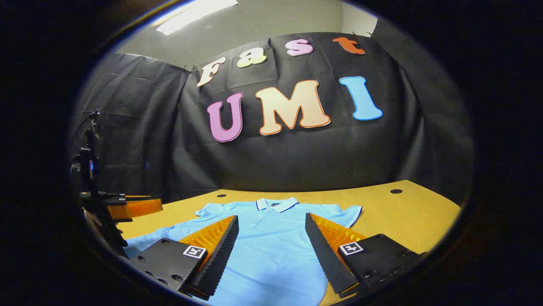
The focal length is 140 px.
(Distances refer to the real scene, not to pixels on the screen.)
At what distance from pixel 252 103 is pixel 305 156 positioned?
44.6 cm

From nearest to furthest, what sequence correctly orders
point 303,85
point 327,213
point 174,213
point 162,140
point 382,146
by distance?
point 327,213 → point 174,213 → point 382,146 → point 303,85 → point 162,140

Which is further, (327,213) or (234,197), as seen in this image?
(234,197)

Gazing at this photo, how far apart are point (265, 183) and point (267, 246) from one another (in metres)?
0.51

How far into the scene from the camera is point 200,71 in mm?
848

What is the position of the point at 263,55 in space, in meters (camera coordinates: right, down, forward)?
(-0.060, -0.821, 0.704)

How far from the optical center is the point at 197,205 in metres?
0.53

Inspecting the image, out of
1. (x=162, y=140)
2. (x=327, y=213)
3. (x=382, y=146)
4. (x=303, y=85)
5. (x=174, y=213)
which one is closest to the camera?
(x=327, y=213)

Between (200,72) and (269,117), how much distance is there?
0.88m

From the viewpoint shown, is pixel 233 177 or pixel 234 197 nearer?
pixel 234 197

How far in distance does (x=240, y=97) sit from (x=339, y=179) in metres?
0.76

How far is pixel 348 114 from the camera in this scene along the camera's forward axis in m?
0.55

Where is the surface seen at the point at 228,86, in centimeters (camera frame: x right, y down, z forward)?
(-29.4, -54.3, 76.9)

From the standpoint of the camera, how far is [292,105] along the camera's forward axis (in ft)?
2.13

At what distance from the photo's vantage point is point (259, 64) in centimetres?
70.8

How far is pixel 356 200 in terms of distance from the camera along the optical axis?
1.337 feet

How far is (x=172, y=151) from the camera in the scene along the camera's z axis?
34.00 inches

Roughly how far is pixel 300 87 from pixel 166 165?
1.09 m

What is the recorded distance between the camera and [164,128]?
782 mm

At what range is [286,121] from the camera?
66.4 centimetres

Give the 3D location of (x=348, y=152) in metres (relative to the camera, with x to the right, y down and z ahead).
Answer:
(0.359, -0.023, 0.563)

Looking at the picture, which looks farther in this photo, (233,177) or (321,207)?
(233,177)

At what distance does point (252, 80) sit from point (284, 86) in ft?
0.77
